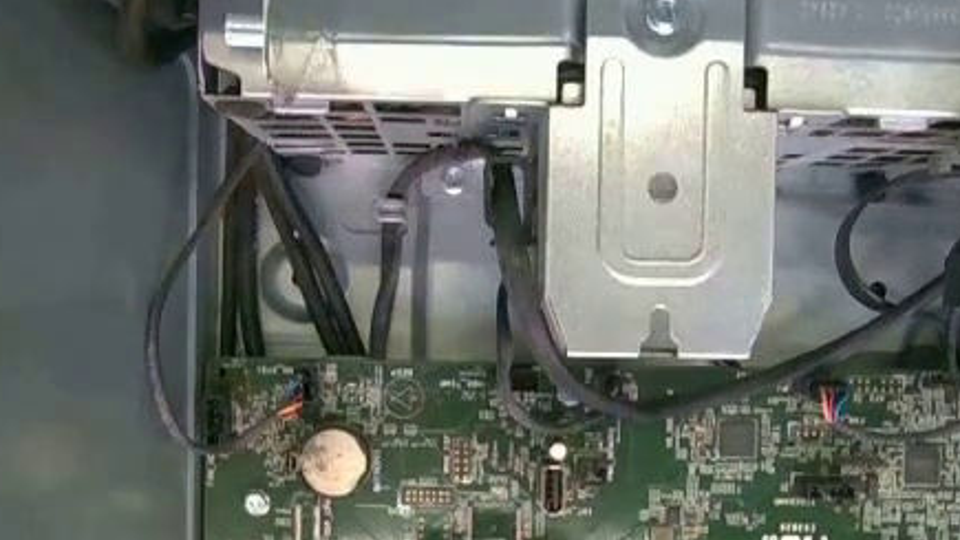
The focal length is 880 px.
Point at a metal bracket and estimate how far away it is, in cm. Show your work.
Pixel: (658, 164)
Opposite edges: (541, 154), (773, 154)
Span in pixels = 773 - 541 = 232 px
Physical span ≈ 4.9 cm
Distance = focal length · physical span / span in pixels = 880 · 4.9 / 232 = 18.6 cm
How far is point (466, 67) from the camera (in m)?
0.185
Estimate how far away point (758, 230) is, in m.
0.185
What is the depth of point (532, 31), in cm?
18.4
